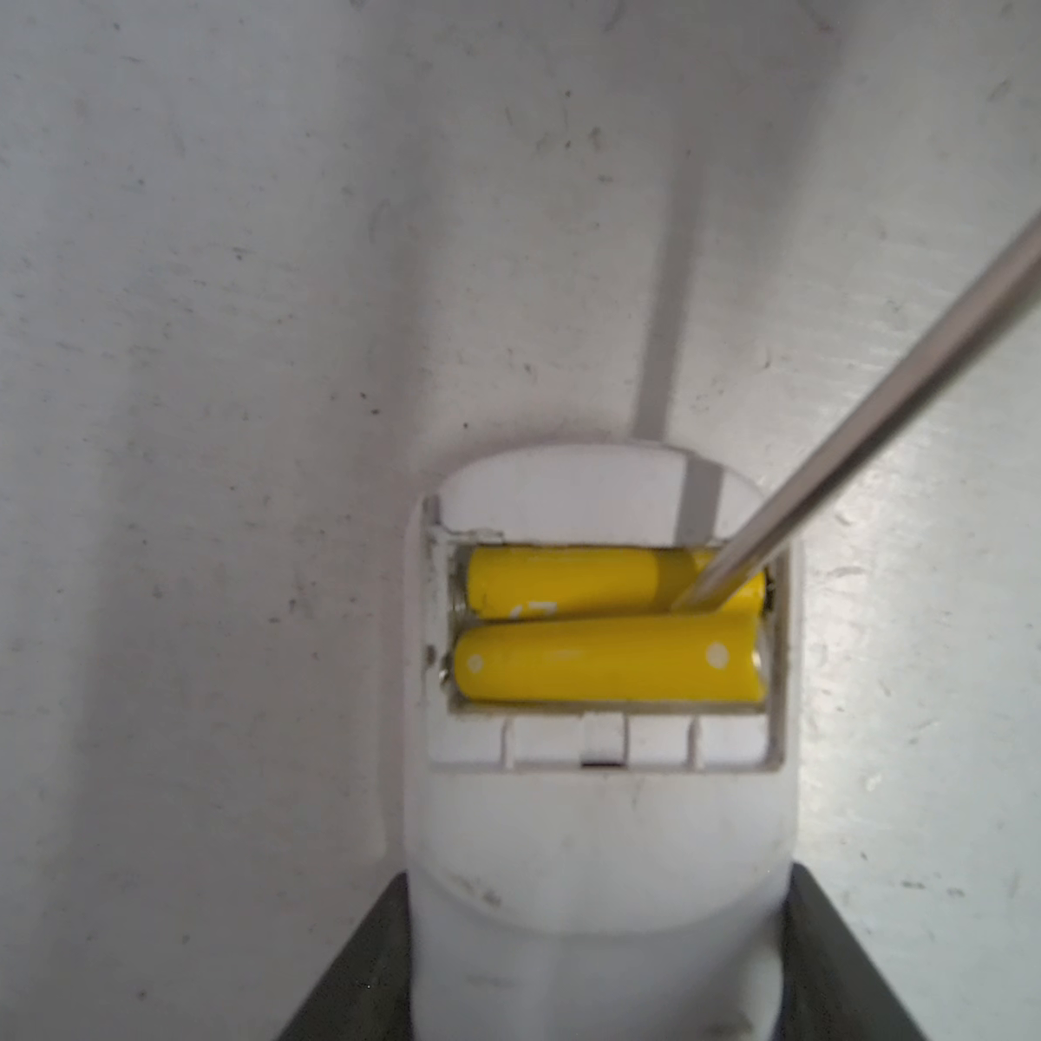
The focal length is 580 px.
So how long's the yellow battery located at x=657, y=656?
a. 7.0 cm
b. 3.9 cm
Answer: b
